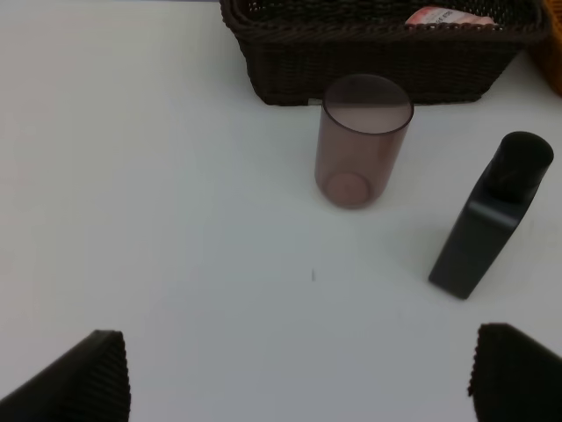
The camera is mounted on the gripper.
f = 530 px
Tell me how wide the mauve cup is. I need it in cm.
6.3 cm.

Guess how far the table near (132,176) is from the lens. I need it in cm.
46.7 cm.

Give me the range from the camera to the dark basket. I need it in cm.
47.5 cm.

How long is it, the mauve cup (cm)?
11.2 cm.

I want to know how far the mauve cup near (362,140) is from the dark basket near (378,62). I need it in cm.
12.6 cm.

